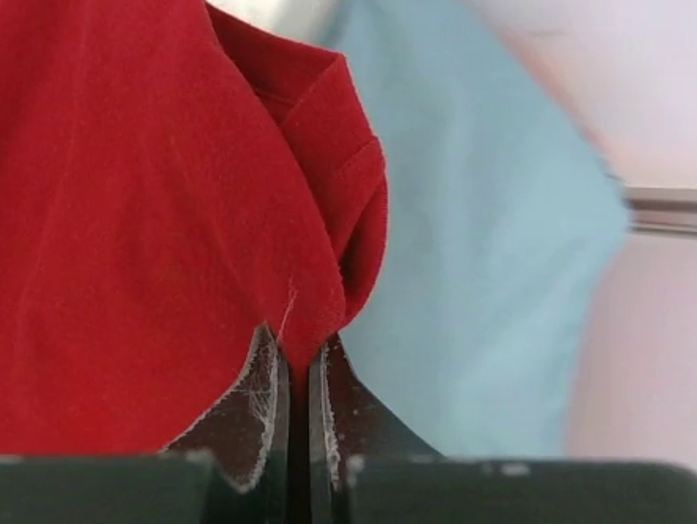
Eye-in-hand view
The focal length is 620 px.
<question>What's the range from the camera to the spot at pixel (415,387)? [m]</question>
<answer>About 0.351m.</answer>
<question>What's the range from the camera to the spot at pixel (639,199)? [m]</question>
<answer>About 0.507m.</answer>
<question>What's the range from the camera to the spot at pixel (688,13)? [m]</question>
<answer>About 0.296m.</answer>
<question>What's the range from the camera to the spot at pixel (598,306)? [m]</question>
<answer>About 0.521m.</answer>
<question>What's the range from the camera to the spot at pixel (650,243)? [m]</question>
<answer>About 0.510m.</answer>
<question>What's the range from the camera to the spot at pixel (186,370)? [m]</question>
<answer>About 0.174m.</answer>
